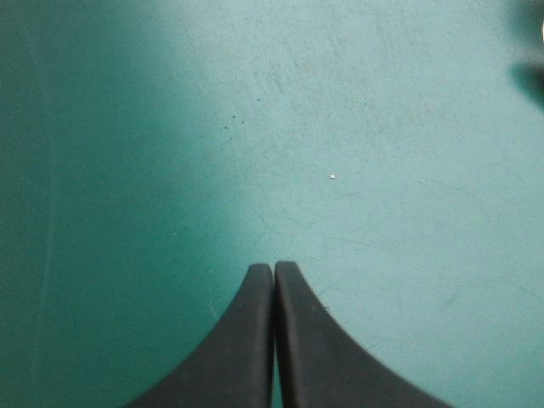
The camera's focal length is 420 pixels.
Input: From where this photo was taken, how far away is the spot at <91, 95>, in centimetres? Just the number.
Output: 40.6
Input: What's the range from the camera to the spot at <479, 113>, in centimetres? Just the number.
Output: 38.1
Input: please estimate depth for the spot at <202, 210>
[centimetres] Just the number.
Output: 36.1
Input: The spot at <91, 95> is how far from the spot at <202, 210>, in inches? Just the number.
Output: 6.4
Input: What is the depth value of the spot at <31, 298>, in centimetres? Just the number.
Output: 34.2
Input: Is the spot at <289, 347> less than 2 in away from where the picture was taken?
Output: nope
